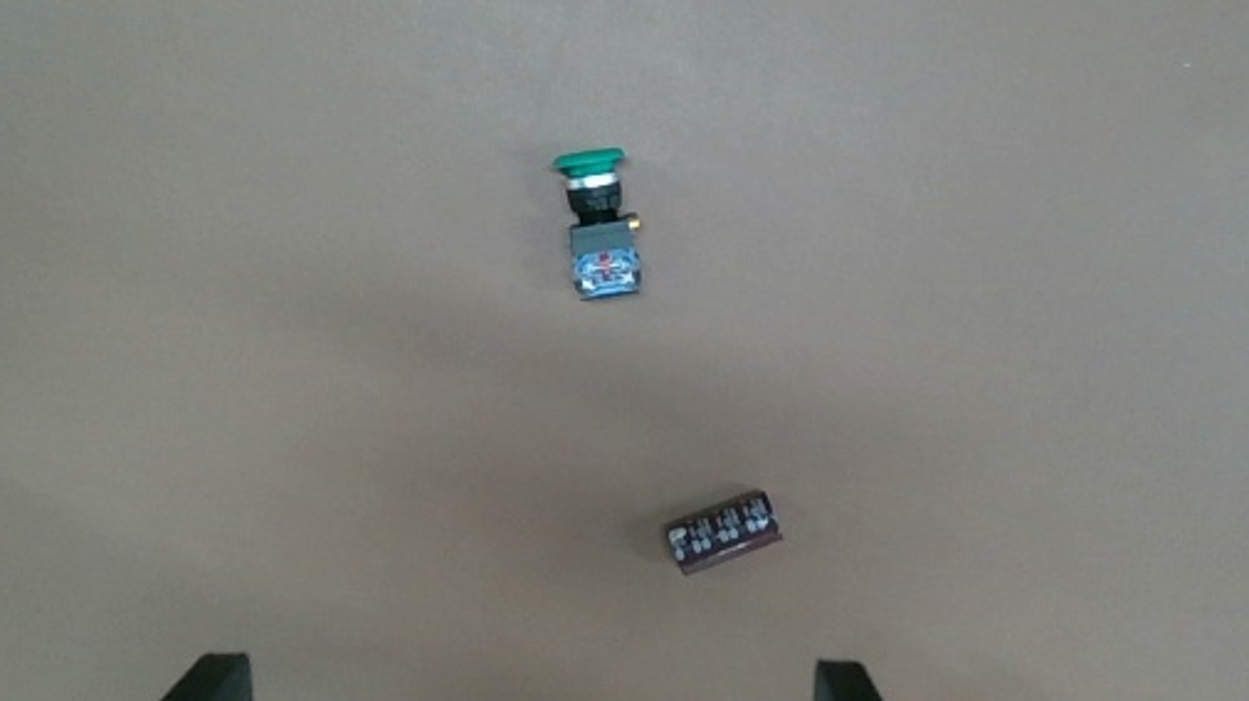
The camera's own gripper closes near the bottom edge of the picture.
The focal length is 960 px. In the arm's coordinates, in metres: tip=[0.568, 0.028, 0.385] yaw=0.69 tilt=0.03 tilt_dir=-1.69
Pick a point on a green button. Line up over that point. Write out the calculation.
Green button: at (601, 215)
Where the gripper would land: (592, 350)
Error right in the picture ~ 0.005 m
Error up in the picture ~ 0.077 m
Picture right, in the arm's axes = (cos(yaw), sin(yaw)) = (cos(0.69), sin(0.69)) = (0.771, 0.637)
Picture up, in the arm's axes = (-sin(yaw), cos(yaw)) = (-0.637, 0.771)
Move = error right * picture right + error up * picture up = 0.005 * (0.771, 0.637) + 0.077 * (-0.637, 0.771) = (-0.045, 0.063) m
Goal = tip + move = (0.568, 0.028) + (-0.045, 0.063) = (0.523, 0.091) m
Distance to move = sqrt((-0.045)**2 + 0.063**2) = 0.077 m
Lined up before the move (within 0.02 m)? 0.077 >= 0.02, so no
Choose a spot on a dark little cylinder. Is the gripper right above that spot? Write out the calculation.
Dark little cylinder: at (724, 534)
Where the gripper would land: (592, 350)
Error right in the picture ~ 0.074 m
Error up in the picture ~ -0.102 m
Picture right, in the arm's axes = (cos(yaw), sin(yaw)) = (cos(0.69), sin(0.69)) = (0.771, 0.637)
Picture up, in the arm's axes = (-sin(yaw), cos(yaw)) = (-0.637, 0.771)
Move = error right * picture right + error up * picture up = 0.074 * (0.771, 0.637) + (-0.102) * (-0.637, 0.771) = (0.122, -0.032) m
Goal = tip + move = (0.568, 0.028) + (0.122, -0.032) = (0.690, -0.004) m
Distance to move = sqrt(0.122**2 + (-0.032)**2) = 0.126 m
Lined up (within 0.02 m)? 0.126 >= 0.02, so no
